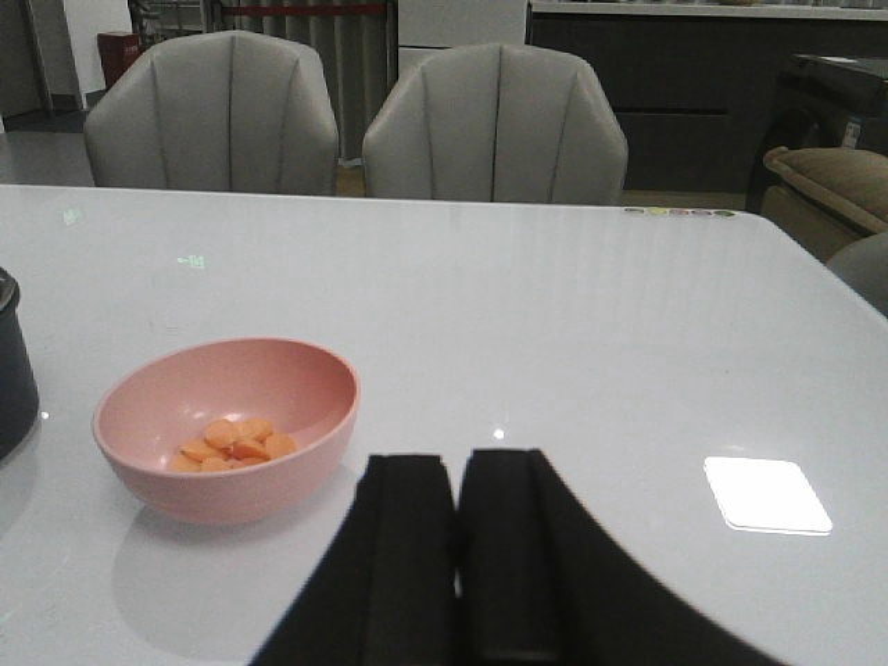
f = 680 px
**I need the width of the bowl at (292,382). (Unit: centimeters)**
Roughly 12.2 cm.

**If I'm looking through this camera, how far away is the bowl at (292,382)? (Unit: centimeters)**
Roughly 42.1 cm.

